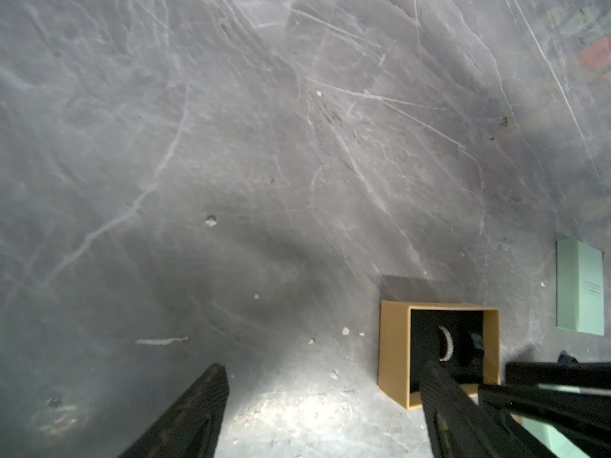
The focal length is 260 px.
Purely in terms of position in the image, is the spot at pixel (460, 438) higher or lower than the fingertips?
lower
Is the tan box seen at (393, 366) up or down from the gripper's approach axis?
down
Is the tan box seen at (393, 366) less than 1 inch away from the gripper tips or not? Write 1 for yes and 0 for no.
0
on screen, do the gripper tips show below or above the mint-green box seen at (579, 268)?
below
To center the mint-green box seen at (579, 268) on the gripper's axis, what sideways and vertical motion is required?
right by 9.1 inches; down by 2.0 inches
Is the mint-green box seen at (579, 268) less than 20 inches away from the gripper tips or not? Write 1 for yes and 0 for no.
1
